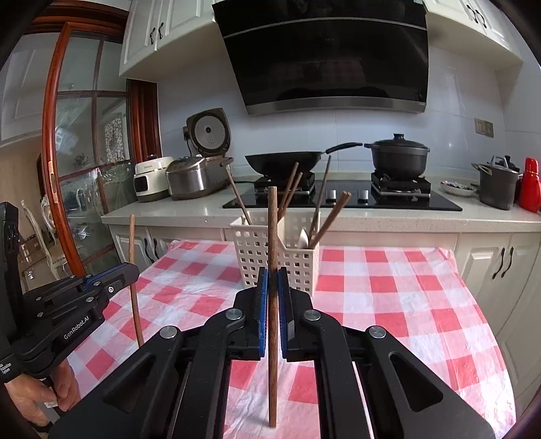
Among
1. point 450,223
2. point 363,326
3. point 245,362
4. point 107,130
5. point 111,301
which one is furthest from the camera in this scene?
point 107,130

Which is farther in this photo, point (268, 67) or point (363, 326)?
point (268, 67)

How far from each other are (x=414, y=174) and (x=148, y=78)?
5.292 feet

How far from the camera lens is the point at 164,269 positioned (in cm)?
51.3

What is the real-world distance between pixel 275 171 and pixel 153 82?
4.064 ft

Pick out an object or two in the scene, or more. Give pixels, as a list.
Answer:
- reddish-brown chopstick [272, 236]

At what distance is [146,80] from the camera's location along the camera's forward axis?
1001 mm

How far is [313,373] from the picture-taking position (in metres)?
0.221

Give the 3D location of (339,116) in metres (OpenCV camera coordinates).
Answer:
(0.344, -0.539, 0.918)

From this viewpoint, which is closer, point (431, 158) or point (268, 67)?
point (268, 67)

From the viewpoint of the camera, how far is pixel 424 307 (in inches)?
11.17

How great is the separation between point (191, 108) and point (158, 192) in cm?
59.3

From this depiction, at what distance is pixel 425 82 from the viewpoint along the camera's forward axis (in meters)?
0.583

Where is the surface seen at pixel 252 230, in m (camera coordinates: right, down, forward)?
(-0.033, 0.011, 0.351)

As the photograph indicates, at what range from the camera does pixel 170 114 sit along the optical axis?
1.170 metres

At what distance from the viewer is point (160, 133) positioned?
1246 millimetres

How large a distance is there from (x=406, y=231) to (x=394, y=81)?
2.307 feet

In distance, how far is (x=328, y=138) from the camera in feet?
3.213
